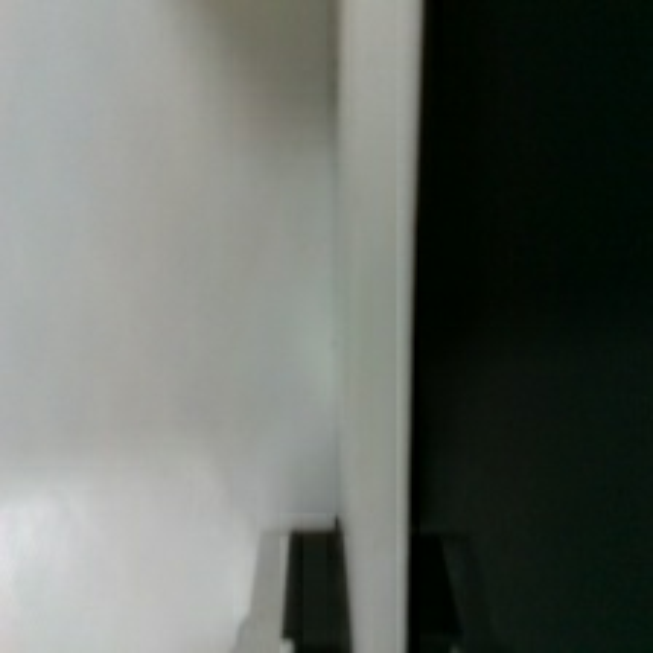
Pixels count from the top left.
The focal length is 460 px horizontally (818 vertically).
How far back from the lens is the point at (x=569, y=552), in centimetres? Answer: ~9.9cm
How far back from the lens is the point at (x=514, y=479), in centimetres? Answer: ~9.5cm
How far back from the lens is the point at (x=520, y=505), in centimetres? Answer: ~9.6cm
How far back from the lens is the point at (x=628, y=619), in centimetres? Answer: ~10.4cm
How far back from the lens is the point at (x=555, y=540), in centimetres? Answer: ~9.8cm
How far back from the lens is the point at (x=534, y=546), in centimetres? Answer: ~9.8cm
